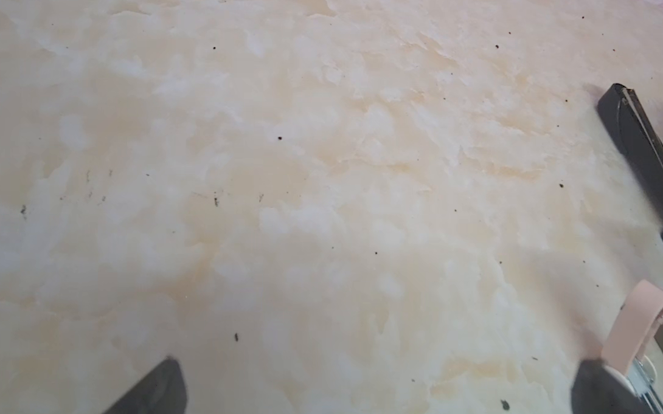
Estimate, in the real 3D scene, the distance from the spot at (19, 323) to the spot at (366, 407).
=> 17.1 cm
what is the distance from camera to the spot at (261, 210) minus the distance to the spot at (19, 323)
=> 4.8 cm
Please tell me the depth of the spot at (342, 47) as seen from the camera.
=> 34.3 cm
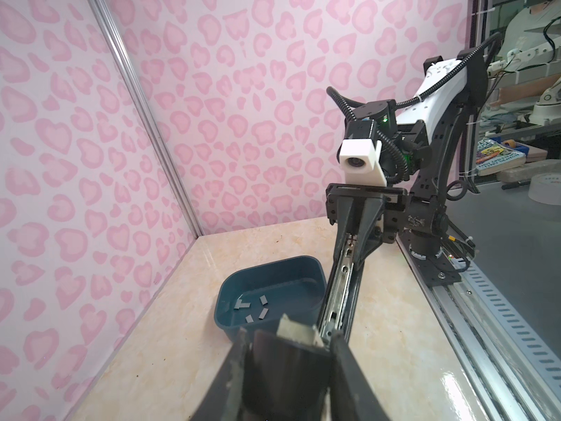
Estimate, in the real 3D scene, the distance from the spot at (248, 101) to the spot at (541, 346).
=> 86.4 cm
what is the distance from camera to the spot at (248, 101) minus the distance to the spot at (382, 277)
=> 23.6 cm
Please tell me the depth of the spot at (363, 62) as seen from the camera.
=> 71.1 cm
